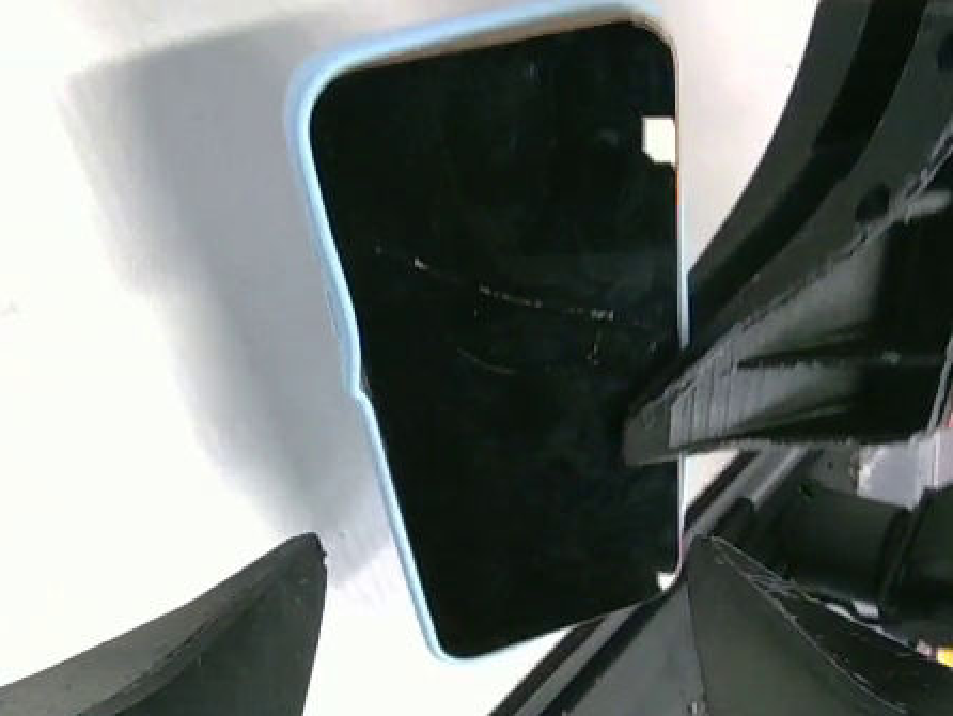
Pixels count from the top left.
The phone seen at 496,178 measures 76 mm across.
